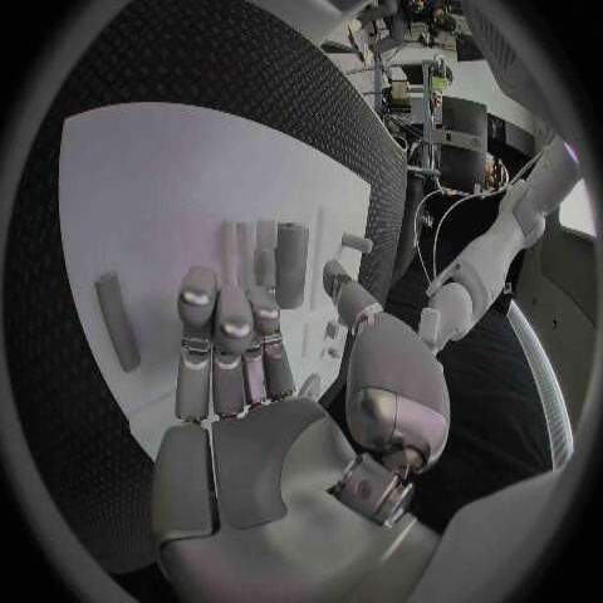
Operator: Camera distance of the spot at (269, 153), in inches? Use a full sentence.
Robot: The camera's distance to the spot at (269, 153) comes out to 4.8 inches.
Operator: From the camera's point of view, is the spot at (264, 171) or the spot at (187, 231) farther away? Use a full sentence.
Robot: When the spot at (187, 231) and the spot at (264, 171) are compared by camera distance, the farther is the spot at (264, 171).
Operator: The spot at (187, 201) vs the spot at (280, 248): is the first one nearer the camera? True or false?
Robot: true
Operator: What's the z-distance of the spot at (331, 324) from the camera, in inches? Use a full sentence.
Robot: From the lens, the spot at (331, 324) is about 10.6 inches away.
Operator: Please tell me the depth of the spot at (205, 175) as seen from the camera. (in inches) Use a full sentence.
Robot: In camera coordinates, the spot at (205, 175) has a depth of 3.7 inches.
